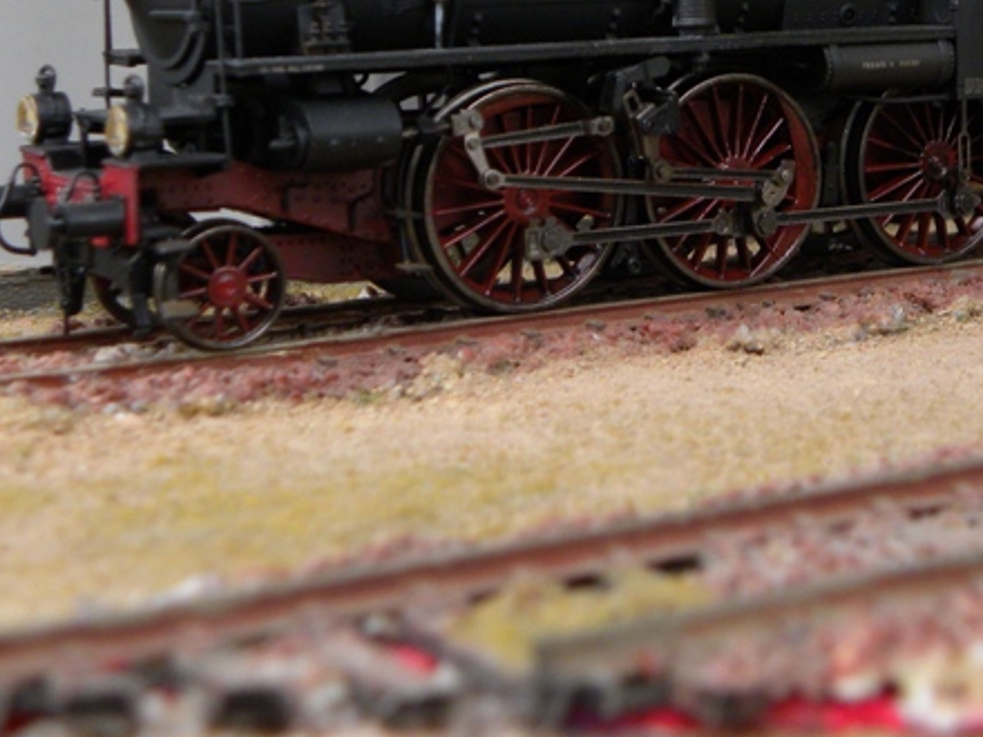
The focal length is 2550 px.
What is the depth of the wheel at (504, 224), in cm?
23.9
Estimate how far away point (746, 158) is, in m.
0.252
